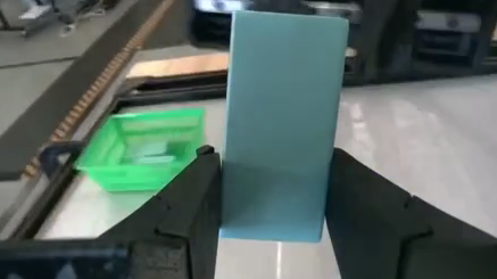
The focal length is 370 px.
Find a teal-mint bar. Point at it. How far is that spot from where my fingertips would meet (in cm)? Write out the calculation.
Where the fingertips would meet: at (273, 164), depth ≈ 11.0 cm
Teal-mint bar: at (287, 46), depth ≈ 9.4 cm
Ahead = object depth − fingertip depth = 9.4 − 11.0 = -1.6 cm
Right of the fingertips ≈ 0.2 cm
Down from the fingertips ≈ -3.3 cm
Straight-line distance = √(ahead² + right² + down²) = √((-1.6)² + 0.2² + (-3.3)²) = 3.7 cm
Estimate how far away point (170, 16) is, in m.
3.786
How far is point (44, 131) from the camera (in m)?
2.417
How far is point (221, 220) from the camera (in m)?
0.096
